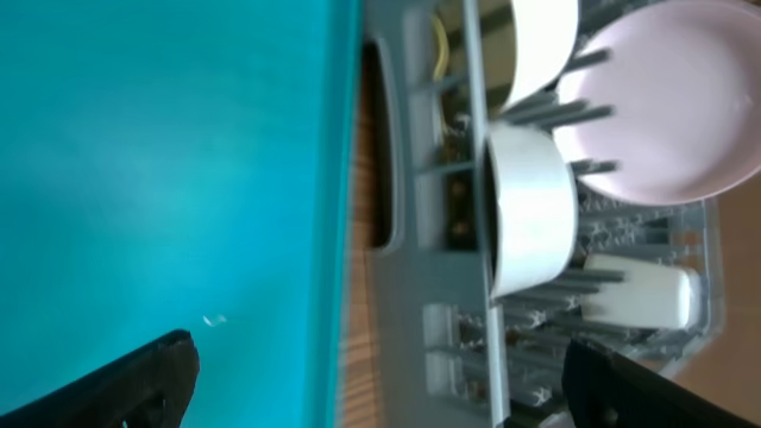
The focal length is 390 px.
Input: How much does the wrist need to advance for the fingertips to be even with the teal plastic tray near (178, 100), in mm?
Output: 143 mm.
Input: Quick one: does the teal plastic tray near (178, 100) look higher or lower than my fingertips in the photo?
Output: Higher.
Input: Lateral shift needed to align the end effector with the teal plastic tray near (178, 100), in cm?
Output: Left by 10.9 cm.
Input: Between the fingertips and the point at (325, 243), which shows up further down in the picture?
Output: The fingertips.
